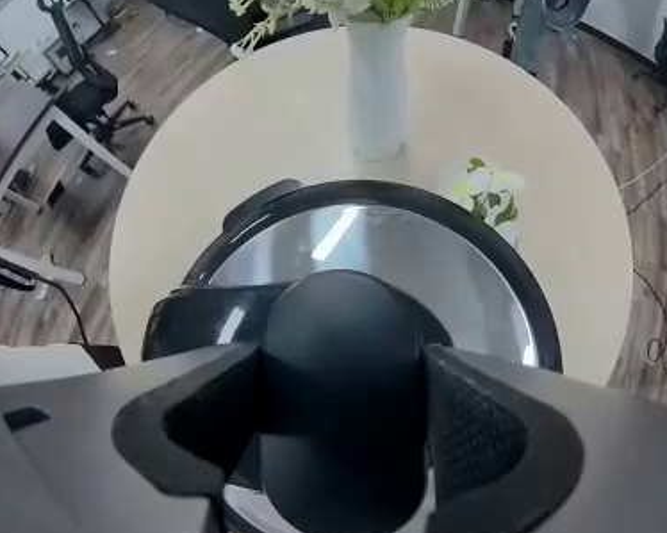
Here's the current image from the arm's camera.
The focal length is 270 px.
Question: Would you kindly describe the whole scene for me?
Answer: A gripper is at a black and silver, shiny rounded object in front of a round, light-coloured table. A white vase of flowers and a smaller floral item are on the table. Around it is a room with a wood-look floor, a black office chair, desks and some cables.

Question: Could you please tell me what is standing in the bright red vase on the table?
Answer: Flowers, but the vase is white.

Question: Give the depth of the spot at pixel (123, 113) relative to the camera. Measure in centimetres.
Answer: 163.4

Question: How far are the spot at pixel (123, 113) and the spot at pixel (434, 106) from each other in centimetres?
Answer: 241.9

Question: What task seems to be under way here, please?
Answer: The gripper seems to be grasping the black handle on top of a shiny, rounded appliance or lid.

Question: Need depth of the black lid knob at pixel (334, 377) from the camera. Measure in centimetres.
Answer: 10.2

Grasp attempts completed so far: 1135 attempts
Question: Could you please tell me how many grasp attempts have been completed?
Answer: 1135 attempts

